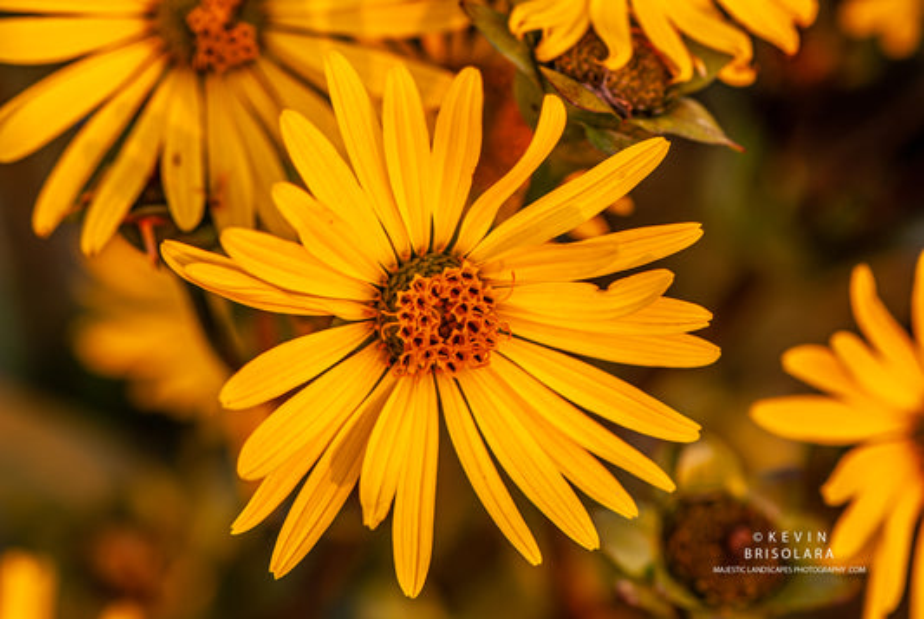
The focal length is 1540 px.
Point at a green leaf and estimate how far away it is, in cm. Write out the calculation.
Location: (687, 123)
Edge pixels: (630, 118), (742, 149)
Apparent size = √((742 − 630)² + (149 − 118)²) = 116 px
Actual size ≈ 1.6 cm
Distance from the camera = focal length × actual size / apparent size = 1540 × 1.6 / 116 = 21.2 cm
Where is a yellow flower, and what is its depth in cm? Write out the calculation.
Location: (444, 325)
Edge pixels: (169, 241), (694, 439)
Apparent size = √((694 − 169)² + (439 − 241)²) = 561 px
Actual size ≈ 7.5 cm
Distance from the camera = focal length × actual size / apparent size = 1540 × 7.5 / 561 = 20.6 cm
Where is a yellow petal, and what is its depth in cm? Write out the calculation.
Location: (416, 491)
Edge pixels: (409, 597), (427, 377)
Apparent size = √((427 − 409)² + (597 − 377)²) = 221 px
Actual size ≈ 2.9 cm
Distance from the camera = focal length × actual size / apparent size = 1540 × 2.9 / 221 = 20.2 cm
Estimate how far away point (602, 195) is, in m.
0.201
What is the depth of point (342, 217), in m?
0.200
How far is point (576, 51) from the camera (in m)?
0.211
